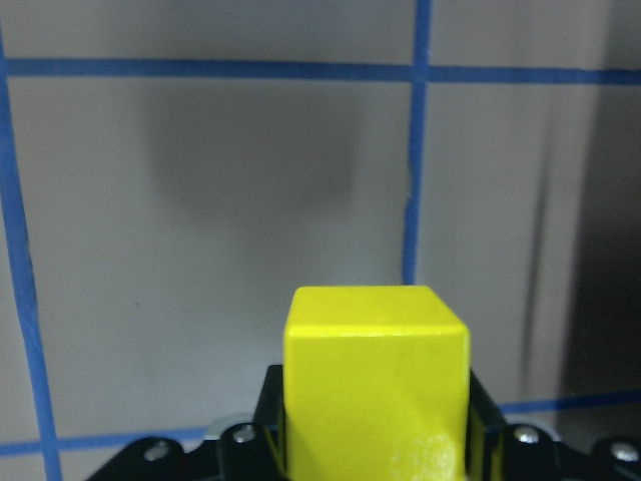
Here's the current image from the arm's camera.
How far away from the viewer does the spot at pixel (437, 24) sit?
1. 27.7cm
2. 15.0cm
1. 27.7cm
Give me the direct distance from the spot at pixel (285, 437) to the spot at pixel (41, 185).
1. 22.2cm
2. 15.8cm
1. 22.2cm
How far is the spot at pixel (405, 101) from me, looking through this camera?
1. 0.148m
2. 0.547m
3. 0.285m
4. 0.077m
3. 0.285m
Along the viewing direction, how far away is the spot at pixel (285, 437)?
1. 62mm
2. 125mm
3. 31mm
2. 125mm
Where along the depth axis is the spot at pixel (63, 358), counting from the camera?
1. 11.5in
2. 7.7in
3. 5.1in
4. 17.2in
1. 11.5in
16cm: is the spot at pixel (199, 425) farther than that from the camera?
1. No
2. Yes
2. Yes
